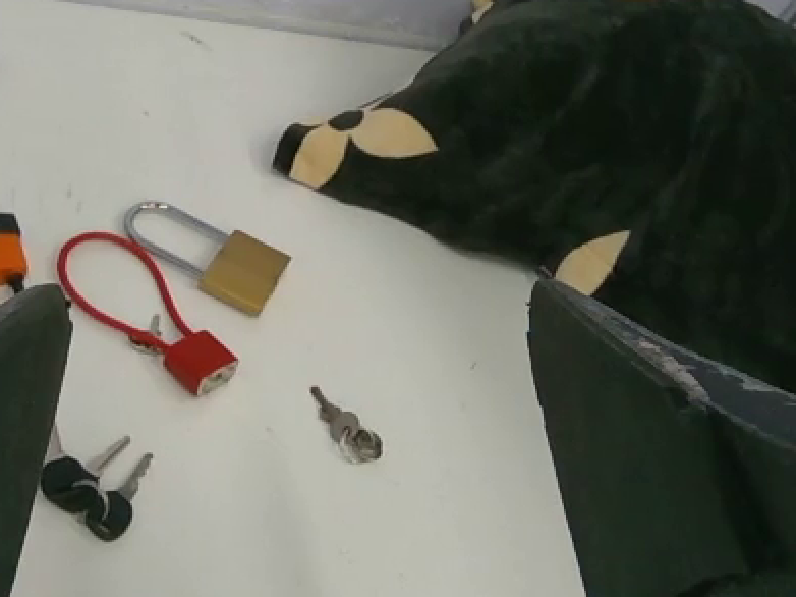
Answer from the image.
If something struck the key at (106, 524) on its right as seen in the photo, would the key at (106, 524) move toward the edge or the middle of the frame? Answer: the edge
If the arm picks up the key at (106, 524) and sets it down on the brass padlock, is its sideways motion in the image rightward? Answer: yes
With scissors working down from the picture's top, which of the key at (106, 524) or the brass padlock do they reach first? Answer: the brass padlock
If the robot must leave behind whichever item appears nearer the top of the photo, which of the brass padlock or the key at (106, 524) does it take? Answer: the key
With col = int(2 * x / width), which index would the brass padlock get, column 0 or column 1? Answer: column 0
